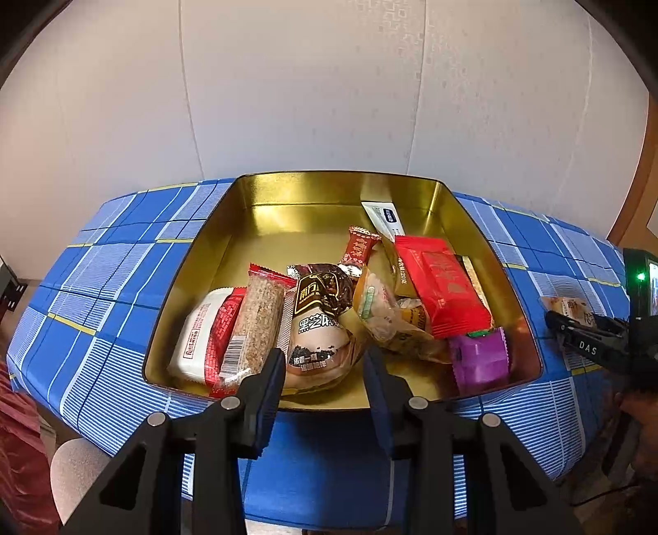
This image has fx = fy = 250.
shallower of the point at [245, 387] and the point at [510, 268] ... the point at [245, 387]
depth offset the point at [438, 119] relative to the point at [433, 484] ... 0.281 m
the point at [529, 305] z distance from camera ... 0.224 m
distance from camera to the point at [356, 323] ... 0.174 m
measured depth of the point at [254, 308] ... 0.181 m
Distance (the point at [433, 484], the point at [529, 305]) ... 0.280 m
